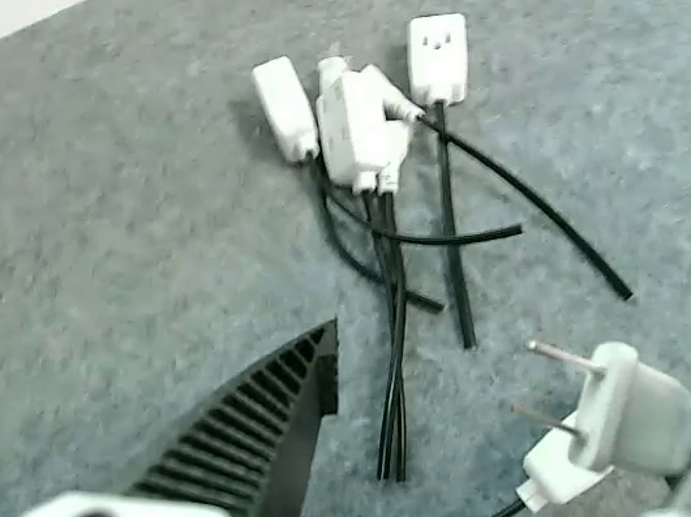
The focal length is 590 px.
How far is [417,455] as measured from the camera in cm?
22.1

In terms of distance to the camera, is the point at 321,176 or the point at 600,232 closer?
the point at 600,232

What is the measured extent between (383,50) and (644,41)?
129 millimetres

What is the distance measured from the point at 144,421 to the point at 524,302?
0.163 meters

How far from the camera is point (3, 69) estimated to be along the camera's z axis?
1.164 feet

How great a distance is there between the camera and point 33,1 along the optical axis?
379 millimetres

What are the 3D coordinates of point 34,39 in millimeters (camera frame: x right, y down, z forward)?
(-188, -132, 362)

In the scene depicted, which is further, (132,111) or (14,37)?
(14,37)

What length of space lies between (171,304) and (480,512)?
0.508 ft

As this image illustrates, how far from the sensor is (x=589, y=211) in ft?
0.820

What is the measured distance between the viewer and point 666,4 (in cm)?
29.1

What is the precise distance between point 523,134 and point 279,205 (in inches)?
4.69

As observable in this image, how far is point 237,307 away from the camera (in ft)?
0.853

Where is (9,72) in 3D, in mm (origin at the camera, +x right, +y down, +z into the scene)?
(-197, -110, 352)

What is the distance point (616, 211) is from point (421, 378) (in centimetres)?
11.0

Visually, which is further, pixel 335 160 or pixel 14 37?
pixel 14 37

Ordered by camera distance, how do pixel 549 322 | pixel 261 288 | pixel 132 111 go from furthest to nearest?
pixel 132 111
pixel 261 288
pixel 549 322

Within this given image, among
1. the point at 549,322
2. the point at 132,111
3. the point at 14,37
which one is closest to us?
the point at 549,322

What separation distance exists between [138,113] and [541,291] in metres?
0.227

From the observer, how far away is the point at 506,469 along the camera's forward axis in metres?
0.213

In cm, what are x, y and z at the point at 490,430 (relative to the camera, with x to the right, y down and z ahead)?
(5.4, 6.4, 22.0)

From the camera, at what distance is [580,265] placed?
241 millimetres

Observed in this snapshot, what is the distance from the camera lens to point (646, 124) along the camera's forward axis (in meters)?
0.263
